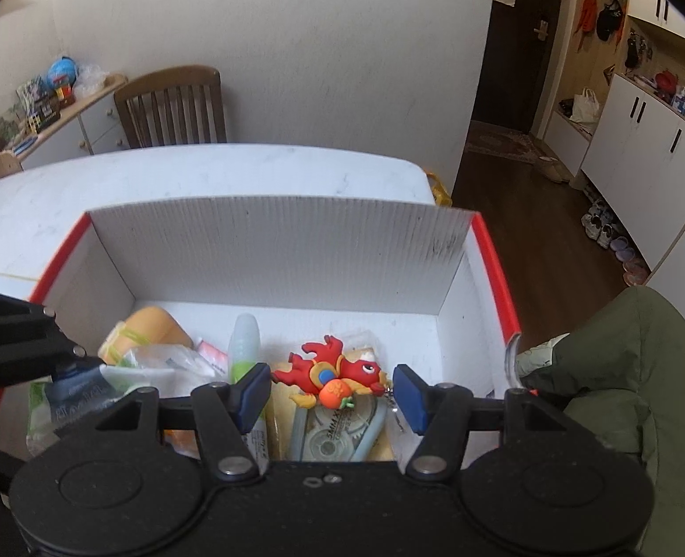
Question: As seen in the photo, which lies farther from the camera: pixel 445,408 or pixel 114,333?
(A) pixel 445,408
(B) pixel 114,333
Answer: (B) pixel 114,333

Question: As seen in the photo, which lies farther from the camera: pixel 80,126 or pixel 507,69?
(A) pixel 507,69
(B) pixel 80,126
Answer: (A) pixel 507,69

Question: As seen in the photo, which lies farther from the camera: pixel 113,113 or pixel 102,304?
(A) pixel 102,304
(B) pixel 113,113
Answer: (B) pixel 113,113

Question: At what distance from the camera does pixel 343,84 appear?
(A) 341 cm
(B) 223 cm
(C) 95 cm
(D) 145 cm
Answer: (C) 95 cm

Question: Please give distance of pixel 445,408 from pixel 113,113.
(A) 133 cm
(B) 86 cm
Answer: (A) 133 cm

